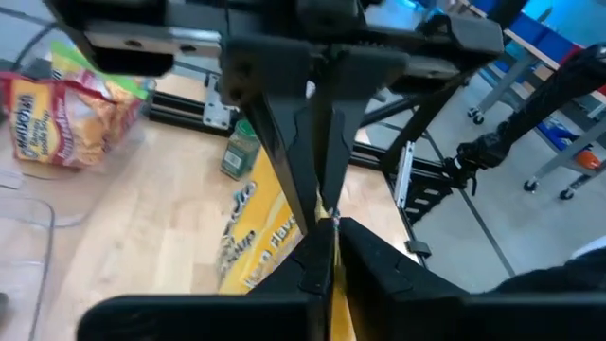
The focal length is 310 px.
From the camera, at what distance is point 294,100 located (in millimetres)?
124

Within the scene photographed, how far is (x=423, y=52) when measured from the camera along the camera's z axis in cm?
14.8

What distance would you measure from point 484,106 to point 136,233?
4.273 m

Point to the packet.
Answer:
(249,237)

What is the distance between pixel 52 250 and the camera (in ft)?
1.200

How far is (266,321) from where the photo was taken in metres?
0.036

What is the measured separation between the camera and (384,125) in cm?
285.1

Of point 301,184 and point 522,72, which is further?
point 522,72

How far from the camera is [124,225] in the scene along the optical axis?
421mm

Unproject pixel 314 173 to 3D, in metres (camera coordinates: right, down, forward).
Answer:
(0.004, 0.000, 0.127)

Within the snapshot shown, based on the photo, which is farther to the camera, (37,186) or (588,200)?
(588,200)

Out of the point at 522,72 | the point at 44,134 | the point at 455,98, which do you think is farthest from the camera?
the point at 455,98

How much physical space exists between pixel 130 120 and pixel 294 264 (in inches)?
18.22

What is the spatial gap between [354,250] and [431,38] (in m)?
0.108

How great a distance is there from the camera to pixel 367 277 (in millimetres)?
72

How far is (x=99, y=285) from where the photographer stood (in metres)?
0.361

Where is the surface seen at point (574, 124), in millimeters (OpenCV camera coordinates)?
(2842, -520, 3209)
